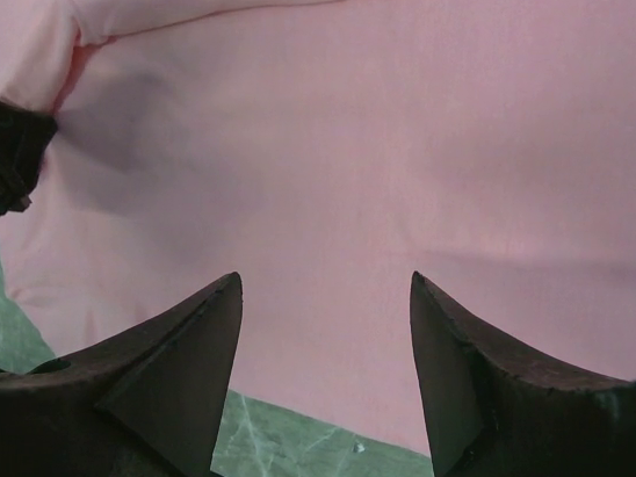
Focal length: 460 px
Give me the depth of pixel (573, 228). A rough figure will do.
~190 mm

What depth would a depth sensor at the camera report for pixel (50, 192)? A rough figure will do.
~391 mm

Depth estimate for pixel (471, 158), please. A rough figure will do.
~206 mm

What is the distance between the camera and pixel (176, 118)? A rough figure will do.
~297 mm

